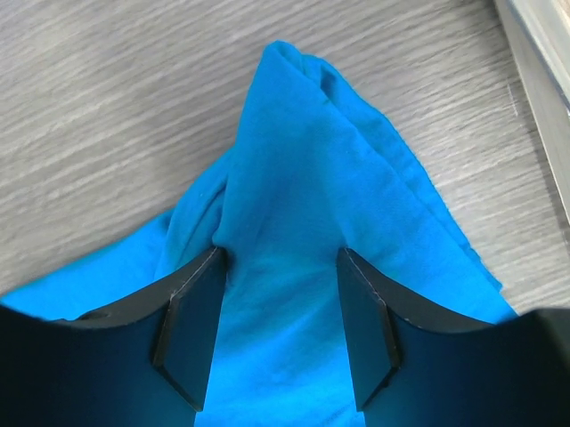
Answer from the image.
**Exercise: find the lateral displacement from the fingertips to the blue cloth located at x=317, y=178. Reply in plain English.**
The lateral shift required before the jaws line up with the blue cloth is 15 mm to the right.

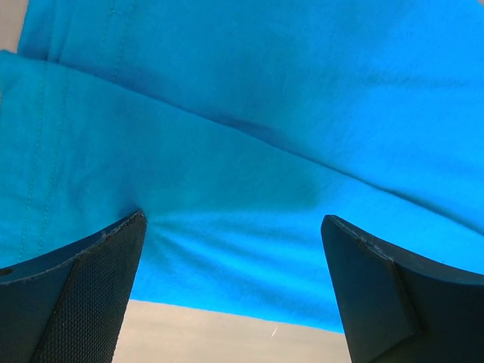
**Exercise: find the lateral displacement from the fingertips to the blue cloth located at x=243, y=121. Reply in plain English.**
The lateral shift required before the jaws line up with the blue cloth is 4 mm to the right.

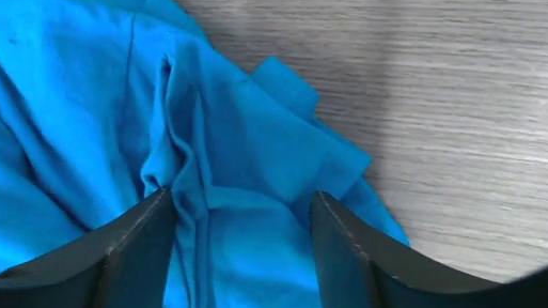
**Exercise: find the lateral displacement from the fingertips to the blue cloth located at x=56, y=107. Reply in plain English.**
The lateral shift required before the jaws line up with the blue cloth is 61 mm to the left.

